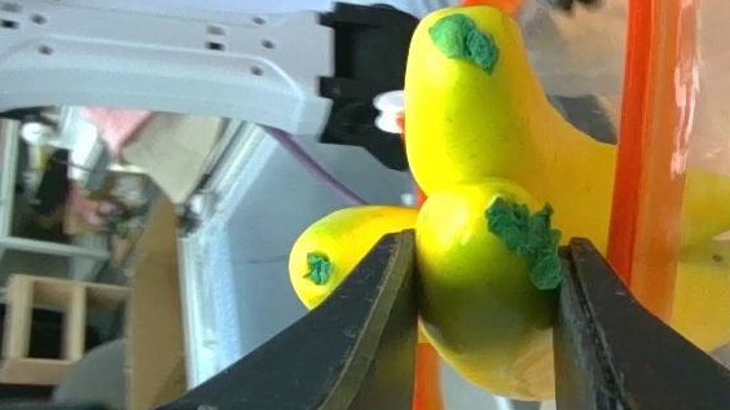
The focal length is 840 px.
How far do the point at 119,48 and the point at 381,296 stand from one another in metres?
0.392

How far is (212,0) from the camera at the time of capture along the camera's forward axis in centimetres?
84.9

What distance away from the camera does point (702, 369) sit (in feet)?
0.274

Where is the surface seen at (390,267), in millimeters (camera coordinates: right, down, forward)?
(4, 9, 127)

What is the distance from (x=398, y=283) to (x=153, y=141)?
1031 millimetres

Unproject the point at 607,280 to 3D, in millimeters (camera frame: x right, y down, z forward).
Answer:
(34, 11, 115)

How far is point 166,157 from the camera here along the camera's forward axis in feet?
3.674

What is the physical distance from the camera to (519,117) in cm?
14.2

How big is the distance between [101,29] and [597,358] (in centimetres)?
43.2

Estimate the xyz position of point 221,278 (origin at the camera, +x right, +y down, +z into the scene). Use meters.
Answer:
(-0.159, 0.083, 0.994)

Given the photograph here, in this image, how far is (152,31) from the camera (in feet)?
1.565

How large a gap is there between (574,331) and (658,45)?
0.241 ft

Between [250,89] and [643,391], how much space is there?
1.397ft

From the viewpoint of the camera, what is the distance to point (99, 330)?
4.346 meters

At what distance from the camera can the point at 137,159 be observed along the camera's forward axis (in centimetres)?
112.6

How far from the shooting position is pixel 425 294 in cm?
13.8

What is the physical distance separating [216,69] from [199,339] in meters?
0.598

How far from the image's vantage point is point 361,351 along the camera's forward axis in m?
0.096
